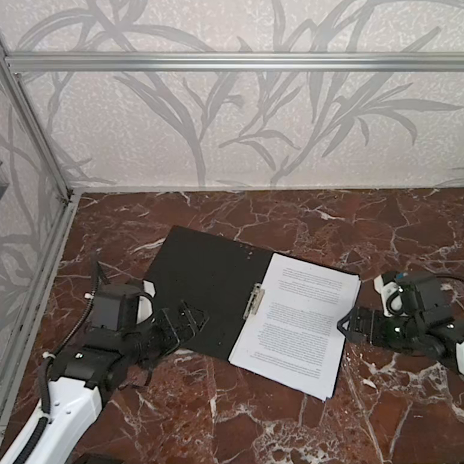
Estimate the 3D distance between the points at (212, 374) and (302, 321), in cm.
22.6
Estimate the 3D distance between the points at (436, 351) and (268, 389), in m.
0.372
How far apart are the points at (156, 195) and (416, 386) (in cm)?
80.5
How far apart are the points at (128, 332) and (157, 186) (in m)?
0.663
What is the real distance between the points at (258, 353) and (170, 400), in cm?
19.8
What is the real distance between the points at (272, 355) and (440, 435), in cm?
35.0
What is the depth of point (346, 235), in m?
1.141
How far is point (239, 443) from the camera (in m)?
0.823
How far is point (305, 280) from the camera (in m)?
1.044
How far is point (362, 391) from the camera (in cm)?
89.0
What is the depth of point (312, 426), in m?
0.840
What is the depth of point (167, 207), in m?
1.198
